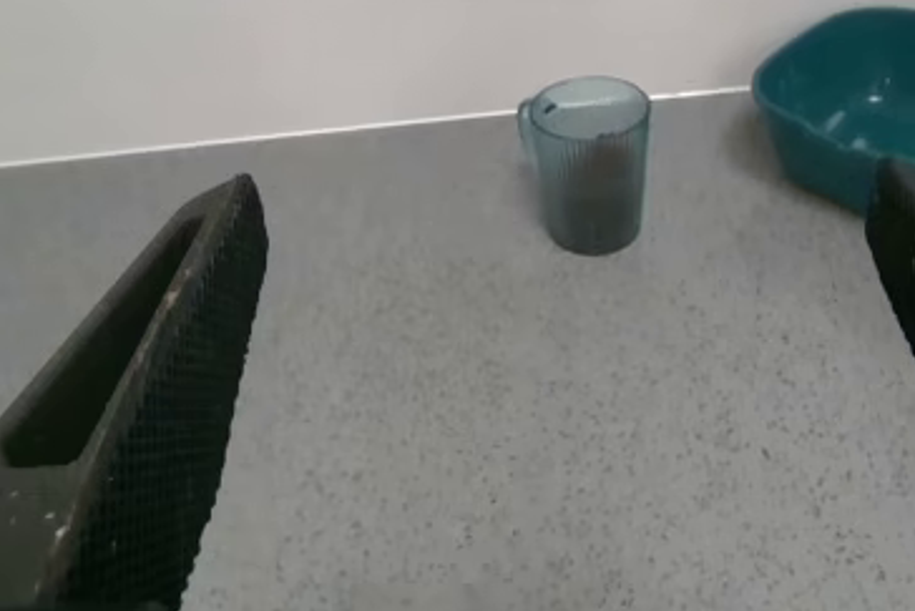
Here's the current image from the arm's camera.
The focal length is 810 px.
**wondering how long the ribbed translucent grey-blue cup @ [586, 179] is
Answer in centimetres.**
12.9

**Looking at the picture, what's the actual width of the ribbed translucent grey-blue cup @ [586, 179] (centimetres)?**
7.7

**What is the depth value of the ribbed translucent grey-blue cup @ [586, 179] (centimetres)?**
56.7

